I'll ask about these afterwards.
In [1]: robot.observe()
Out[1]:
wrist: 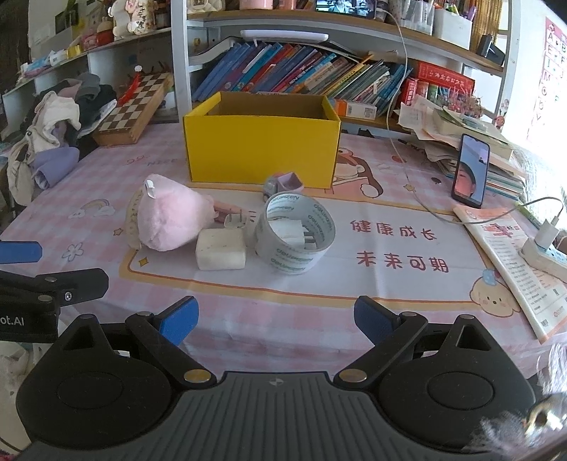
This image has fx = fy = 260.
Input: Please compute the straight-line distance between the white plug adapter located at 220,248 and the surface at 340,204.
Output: 20.5 cm
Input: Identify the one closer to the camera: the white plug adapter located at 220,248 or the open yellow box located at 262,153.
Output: the white plug adapter
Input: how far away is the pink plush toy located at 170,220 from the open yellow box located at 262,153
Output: 19.4 cm
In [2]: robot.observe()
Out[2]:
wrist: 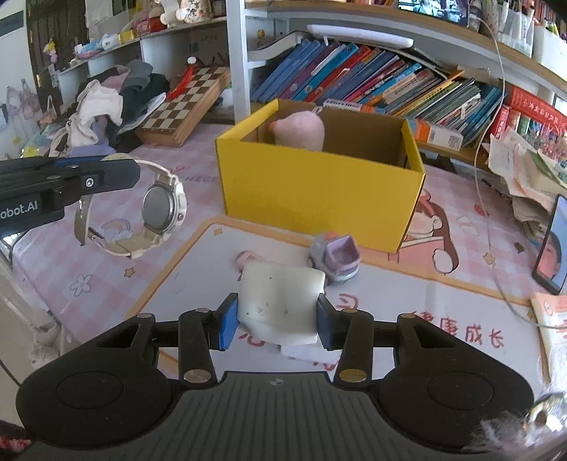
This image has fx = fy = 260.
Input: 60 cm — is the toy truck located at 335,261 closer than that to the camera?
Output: yes
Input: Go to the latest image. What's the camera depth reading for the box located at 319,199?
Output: 29.4 cm
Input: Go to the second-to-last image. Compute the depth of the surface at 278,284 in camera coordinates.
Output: 27.6 cm
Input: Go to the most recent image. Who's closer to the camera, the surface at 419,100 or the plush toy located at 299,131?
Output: the plush toy located at 299,131
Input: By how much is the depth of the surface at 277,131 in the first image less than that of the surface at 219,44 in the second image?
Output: 40.6 cm
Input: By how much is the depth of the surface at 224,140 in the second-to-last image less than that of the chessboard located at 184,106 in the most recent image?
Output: 17.9 cm
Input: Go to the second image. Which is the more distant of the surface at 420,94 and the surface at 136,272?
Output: the surface at 420,94
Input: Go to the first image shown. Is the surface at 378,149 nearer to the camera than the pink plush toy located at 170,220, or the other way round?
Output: the pink plush toy located at 170,220
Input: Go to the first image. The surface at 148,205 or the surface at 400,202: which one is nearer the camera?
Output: the surface at 148,205
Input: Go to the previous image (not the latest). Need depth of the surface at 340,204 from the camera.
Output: 39.3 cm
